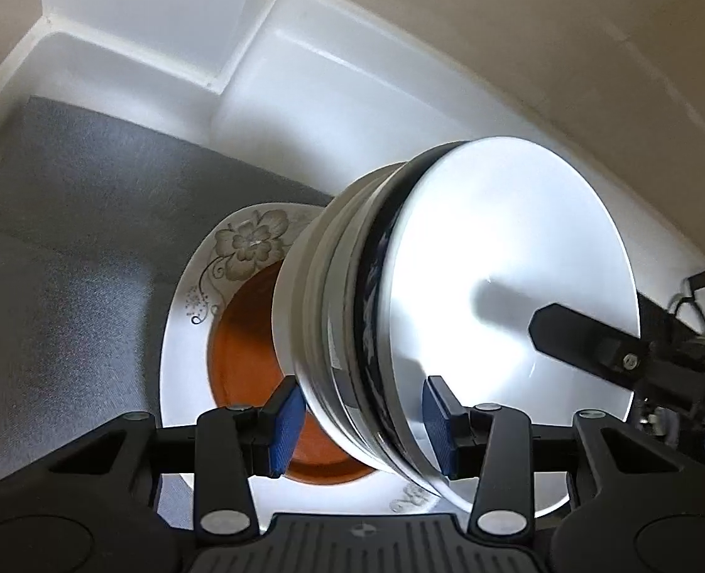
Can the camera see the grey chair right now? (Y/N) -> N
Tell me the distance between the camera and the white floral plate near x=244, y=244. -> I'd estimate 30.2 centimetres.
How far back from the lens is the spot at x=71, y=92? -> 28.2 centimetres or so.
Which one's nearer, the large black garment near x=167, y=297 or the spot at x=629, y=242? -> I can't find the large black garment in this picture.
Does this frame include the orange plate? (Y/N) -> Y
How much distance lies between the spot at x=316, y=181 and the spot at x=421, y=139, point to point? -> Roughly 12.6 centimetres in a straight line.
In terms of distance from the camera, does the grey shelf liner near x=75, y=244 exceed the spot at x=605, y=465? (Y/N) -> Y
